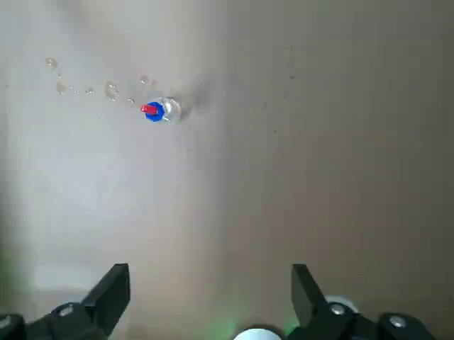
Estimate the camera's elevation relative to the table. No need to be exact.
It's 61cm up.
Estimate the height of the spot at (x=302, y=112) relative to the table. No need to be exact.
It's 0cm up.
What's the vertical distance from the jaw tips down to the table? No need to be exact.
The drop is 47cm.
